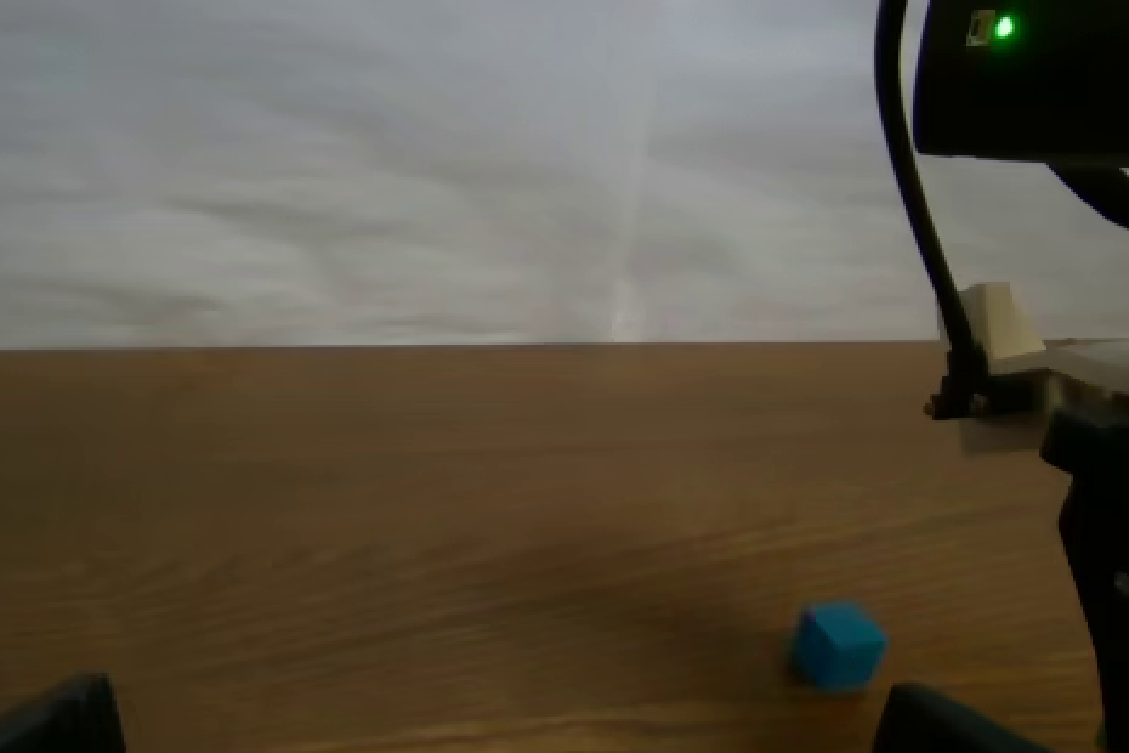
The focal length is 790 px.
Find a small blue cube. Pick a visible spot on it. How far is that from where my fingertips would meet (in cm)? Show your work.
Where the fingertips would meet: at (491, 729), depth ≈ 9.7 cm
Small blue cube: at (836, 652), depth ≈ 34.0 cm
Ahead = object depth − fingertip depth = 34.0 − 9.7 = 24.3 cm
Right of the fingertips ≈ 15.0 cm
Down from the fingertips ≈ 5.7 cm
Straight-line distance = √(ahead² + right² + down²) = √(24.3² + 15.0² + 5.7²) = 29.1 cm
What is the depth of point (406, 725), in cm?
31.5
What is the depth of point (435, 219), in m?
0.59
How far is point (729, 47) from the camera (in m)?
0.57
